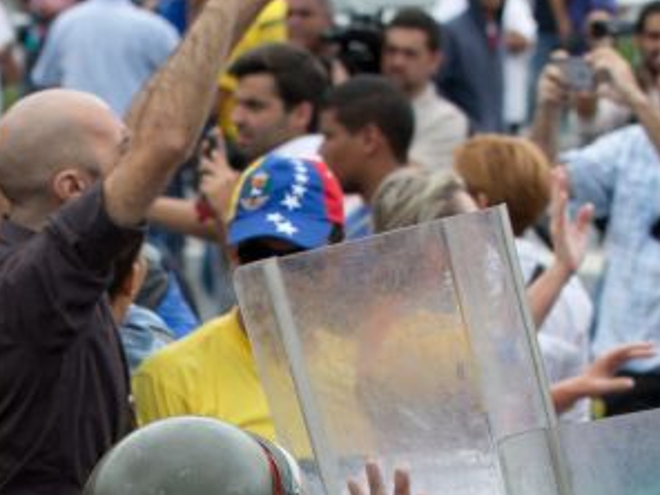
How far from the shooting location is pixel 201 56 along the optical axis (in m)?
7.50

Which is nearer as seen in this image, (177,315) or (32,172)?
(32,172)

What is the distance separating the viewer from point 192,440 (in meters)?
5.02

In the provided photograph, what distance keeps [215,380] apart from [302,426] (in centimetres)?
188

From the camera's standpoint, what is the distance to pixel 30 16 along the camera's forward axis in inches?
1236

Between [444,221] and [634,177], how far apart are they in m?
6.27

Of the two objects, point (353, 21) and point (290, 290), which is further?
point (353, 21)

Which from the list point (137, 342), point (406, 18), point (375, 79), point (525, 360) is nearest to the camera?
point (525, 360)

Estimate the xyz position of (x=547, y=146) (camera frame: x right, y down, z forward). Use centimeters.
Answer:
(73, -34, 1444)

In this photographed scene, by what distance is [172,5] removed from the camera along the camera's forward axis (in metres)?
23.7

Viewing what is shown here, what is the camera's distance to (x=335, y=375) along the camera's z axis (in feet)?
20.9

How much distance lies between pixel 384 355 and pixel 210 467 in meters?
1.40

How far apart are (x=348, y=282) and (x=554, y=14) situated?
21932mm

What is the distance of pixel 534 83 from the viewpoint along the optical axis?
28.4 m

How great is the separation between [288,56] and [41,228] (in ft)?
18.6

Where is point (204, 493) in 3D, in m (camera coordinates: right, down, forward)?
(-0.14, 0.28, 4.91)

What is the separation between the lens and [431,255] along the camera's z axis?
6272 mm

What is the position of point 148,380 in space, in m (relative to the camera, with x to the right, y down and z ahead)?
(-0.36, 0.26, 8.49)

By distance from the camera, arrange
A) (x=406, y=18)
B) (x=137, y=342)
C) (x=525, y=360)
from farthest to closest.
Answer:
(x=406, y=18), (x=137, y=342), (x=525, y=360)

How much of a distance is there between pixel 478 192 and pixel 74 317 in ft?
11.4

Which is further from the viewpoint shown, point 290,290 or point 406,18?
point 406,18

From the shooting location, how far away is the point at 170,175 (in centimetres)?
732

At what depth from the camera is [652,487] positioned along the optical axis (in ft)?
18.0
